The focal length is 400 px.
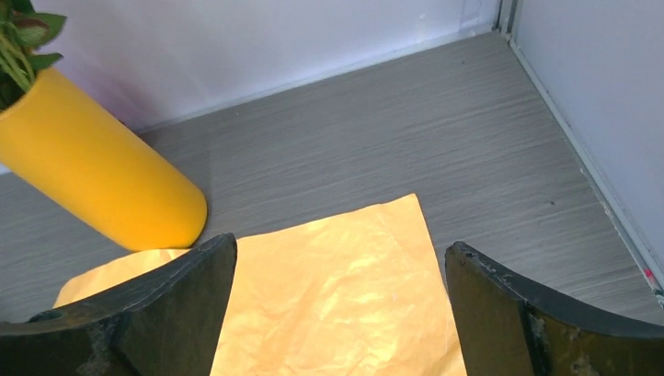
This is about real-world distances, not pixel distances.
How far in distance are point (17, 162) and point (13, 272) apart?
13.56 inches

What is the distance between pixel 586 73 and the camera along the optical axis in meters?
0.481

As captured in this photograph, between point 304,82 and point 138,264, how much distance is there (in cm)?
37.5

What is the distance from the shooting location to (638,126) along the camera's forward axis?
41.5cm

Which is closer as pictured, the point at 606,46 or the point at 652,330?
the point at 652,330

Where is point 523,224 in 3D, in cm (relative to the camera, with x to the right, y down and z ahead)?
(22.7, 4.4, 45.9)

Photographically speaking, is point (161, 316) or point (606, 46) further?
point (606, 46)

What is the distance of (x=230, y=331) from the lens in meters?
0.475

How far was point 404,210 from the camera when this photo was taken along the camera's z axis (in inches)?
19.86

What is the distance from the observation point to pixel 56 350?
5.9 centimetres

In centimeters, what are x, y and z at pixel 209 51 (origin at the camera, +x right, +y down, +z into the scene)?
(-18.6, -20.6, 61.6)

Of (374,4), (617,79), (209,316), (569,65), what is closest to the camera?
(209,316)

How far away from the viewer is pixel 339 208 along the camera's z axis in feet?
1.734

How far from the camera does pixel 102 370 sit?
0.070 metres

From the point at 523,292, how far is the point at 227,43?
607 mm

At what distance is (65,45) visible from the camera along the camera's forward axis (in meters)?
0.568

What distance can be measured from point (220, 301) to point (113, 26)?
1.841 ft

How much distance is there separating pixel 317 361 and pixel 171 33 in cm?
48.9

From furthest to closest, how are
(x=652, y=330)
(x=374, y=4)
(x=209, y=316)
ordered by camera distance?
(x=374, y=4) > (x=209, y=316) > (x=652, y=330)

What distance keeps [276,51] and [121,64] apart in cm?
23.0

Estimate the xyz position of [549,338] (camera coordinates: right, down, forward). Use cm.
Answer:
(4.1, 2.8, 7.2)

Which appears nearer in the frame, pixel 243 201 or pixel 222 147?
pixel 243 201

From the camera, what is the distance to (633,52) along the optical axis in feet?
1.307
